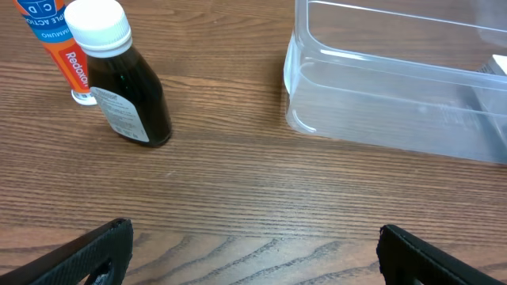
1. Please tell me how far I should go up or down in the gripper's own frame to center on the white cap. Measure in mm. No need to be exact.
up 72 mm
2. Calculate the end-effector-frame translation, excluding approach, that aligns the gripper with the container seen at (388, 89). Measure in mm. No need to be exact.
right 101 mm, up 24 mm
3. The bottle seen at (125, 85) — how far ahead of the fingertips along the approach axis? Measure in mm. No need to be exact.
93 mm
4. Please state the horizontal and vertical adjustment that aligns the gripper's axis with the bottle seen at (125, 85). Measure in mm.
left 82 mm, up 33 mm
